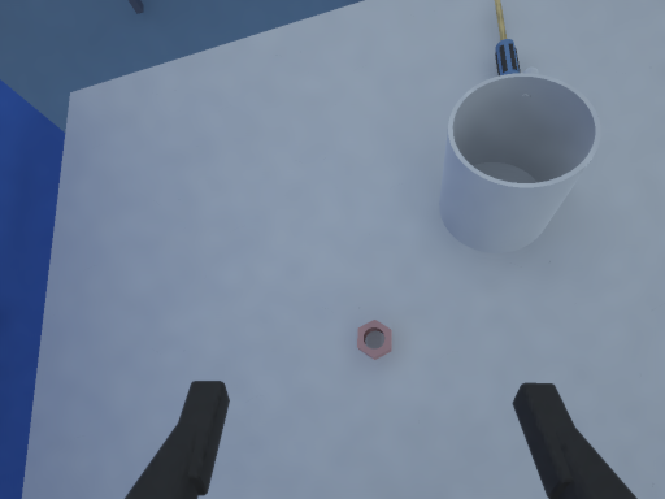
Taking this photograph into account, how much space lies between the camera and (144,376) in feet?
1.133

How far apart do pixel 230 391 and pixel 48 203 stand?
1.272ft

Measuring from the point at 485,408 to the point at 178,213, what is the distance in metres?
0.329

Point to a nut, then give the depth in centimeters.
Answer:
(374, 328), 31.4 centimeters

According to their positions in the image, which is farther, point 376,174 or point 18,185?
point 18,185

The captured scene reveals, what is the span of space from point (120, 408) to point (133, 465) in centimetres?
4.7

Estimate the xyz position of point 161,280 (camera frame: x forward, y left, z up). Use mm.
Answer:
(380, 162, -29)

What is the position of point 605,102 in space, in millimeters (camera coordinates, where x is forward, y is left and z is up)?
(366, -250, 135)

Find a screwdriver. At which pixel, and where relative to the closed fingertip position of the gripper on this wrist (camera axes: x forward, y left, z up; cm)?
(505,47), offset (25.8, -15.6, 24.3)

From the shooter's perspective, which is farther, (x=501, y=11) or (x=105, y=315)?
(x=501, y=11)

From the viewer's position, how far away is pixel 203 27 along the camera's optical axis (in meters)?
2.006

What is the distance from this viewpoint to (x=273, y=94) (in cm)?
44.7

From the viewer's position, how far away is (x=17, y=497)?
1.268 feet

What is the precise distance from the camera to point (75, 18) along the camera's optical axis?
7.374 ft

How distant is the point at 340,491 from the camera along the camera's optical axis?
28.4cm

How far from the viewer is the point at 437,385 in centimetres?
29.9

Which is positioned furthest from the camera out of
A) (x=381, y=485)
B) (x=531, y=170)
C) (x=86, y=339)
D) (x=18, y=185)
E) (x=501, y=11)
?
(x=18, y=185)

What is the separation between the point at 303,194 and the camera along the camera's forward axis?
38.8 cm

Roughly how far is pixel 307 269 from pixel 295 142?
0.468 ft
